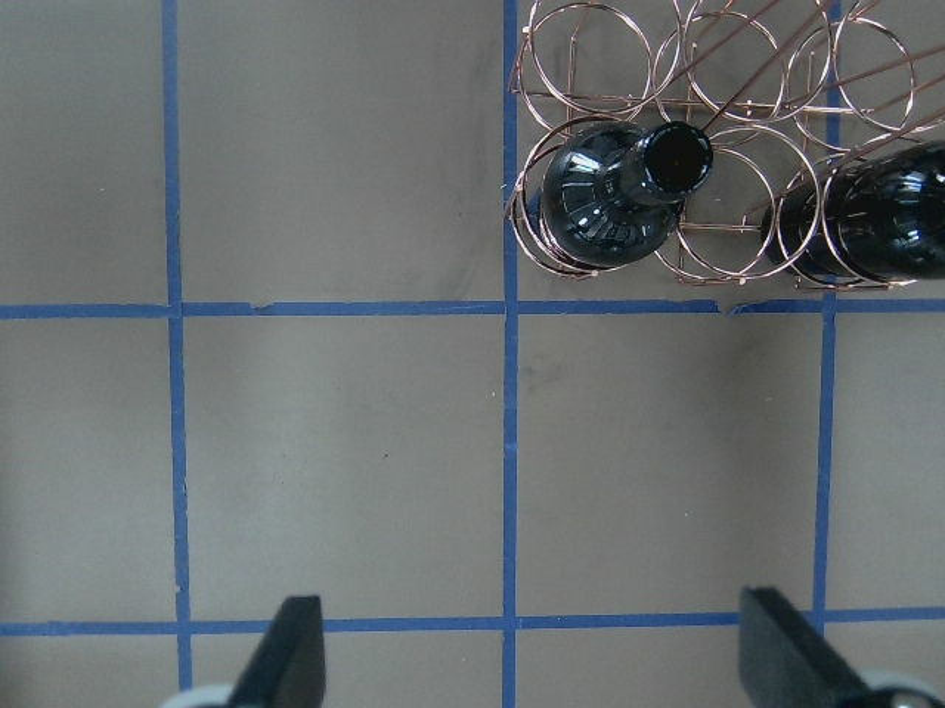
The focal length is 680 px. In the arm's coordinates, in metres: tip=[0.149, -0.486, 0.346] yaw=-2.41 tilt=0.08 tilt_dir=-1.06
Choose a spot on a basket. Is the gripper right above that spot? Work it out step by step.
Basket: pixel (708, 89)
Going straight down, the gripper lands at: (486, 425)
Error right in the image ≈ 0.167 m
Error up in the image ≈ 0.244 m
Image right, in the arm's axes = (cos(yaw), sin(yaw)) = (cos(-2.41), sin(-2.41)) = (-0.744, -0.668)
Image up, in the arm's axes = (-sin(yaw), cos(yaw)) = (0.668, -0.744)
Move = error right * image right + error up * image up = 0.167 * (-0.744, -0.668) + 0.244 * (0.668, -0.744) = (0.039, -0.293) m
Target = tip + move = (0.149, -0.486) + (0.039, -0.293) = (0.188, -0.779) m
Distance to move = sqrt(0.039^2 + (-0.293)^2) = 0.296 m
Lined up (within 0.02 m)? 0.296 >= 0.02, so no
